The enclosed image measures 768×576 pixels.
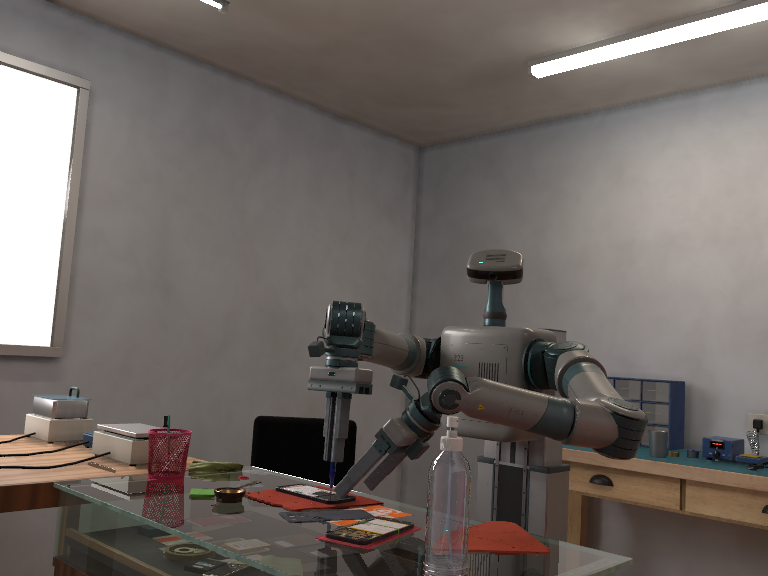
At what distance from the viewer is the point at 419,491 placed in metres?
4.245

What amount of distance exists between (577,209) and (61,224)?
2469 millimetres

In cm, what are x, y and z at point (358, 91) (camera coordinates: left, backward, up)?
(13.0, -365.7, 100.3)

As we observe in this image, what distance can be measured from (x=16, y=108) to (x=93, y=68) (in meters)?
0.387

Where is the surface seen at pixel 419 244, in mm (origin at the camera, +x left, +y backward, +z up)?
(-221, -4465, 271)

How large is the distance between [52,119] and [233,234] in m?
0.962

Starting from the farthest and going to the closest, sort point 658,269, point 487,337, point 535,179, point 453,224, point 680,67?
point 453,224, point 535,179, point 658,269, point 680,67, point 487,337

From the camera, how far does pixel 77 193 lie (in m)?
2.911

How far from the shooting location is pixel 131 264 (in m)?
3.116

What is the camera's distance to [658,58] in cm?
306.8

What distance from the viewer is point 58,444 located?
1923 mm

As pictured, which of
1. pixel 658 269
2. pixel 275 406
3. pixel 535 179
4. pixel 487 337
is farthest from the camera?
pixel 535 179

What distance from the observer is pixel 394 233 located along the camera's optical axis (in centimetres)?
436.4

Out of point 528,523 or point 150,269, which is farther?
point 150,269

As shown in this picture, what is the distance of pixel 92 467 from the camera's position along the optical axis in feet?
5.259

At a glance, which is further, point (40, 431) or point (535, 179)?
point (535, 179)

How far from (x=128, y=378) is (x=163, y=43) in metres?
1.499

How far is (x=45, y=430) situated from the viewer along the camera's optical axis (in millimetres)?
1933

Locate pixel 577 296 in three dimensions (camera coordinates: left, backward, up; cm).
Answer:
(-99.6, -368.6, -4.4)

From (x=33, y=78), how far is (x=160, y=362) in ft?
4.196

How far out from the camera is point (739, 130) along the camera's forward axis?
127.19 inches

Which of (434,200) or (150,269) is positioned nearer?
(150,269)

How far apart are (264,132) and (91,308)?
4.155 feet
